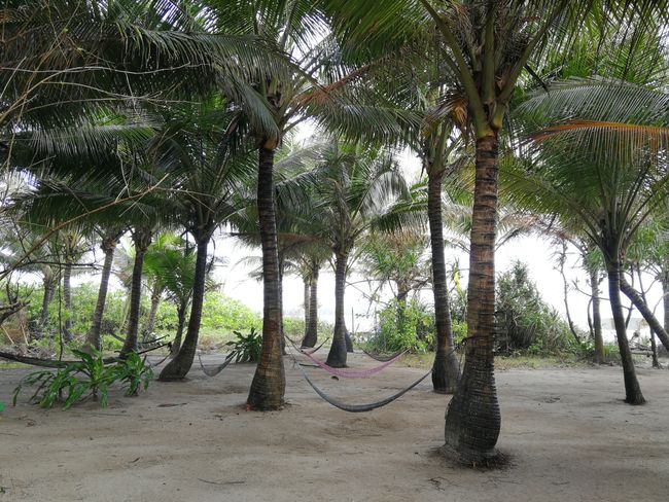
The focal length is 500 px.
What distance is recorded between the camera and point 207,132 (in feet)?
26.8

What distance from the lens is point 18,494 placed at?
3.40 m

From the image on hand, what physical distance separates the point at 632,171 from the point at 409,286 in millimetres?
13331

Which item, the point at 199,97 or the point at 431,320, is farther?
the point at 431,320

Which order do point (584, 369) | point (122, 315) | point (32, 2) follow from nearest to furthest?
point (32, 2), point (584, 369), point (122, 315)

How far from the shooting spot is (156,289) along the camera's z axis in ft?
60.0

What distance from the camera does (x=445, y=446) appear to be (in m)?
4.52

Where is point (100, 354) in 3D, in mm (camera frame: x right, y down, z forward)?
(-3324, 1468, 7117)

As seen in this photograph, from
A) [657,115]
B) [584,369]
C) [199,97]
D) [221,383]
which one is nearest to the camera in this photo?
[657,115]

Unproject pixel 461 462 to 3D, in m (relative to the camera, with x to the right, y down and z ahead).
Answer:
(1.08, 1.80, 4.27)

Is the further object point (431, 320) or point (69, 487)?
point (431, 320)

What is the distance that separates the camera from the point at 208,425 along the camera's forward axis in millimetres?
5746

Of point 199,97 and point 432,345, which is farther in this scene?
point 432,345

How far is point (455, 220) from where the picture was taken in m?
15.9

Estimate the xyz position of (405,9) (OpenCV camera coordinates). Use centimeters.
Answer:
(66, -226, 470)

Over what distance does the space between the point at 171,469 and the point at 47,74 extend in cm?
375

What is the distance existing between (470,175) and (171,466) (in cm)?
656

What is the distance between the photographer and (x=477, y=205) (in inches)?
185

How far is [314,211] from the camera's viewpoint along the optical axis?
41.9 ft

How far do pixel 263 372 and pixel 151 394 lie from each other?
2.23 meters

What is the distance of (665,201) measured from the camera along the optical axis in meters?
7.49

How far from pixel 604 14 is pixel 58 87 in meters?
4.97

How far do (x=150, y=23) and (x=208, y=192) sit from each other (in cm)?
387
